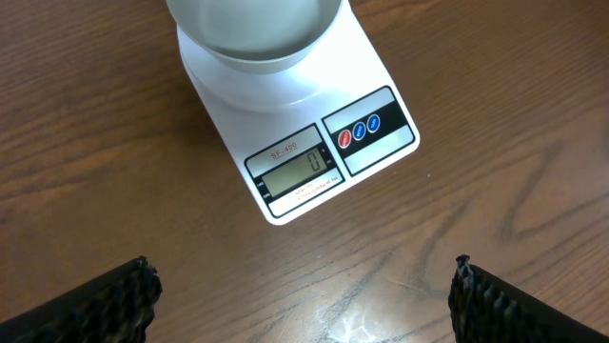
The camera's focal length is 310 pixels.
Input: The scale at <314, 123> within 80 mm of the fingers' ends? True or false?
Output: False.
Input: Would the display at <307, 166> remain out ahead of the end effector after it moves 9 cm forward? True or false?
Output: True.
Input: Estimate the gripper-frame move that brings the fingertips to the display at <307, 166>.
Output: Right by 1 mm, down by 37 mm and forward by 163 mm.
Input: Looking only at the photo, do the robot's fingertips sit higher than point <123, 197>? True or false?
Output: False.
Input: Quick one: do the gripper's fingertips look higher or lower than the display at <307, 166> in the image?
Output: Lower.
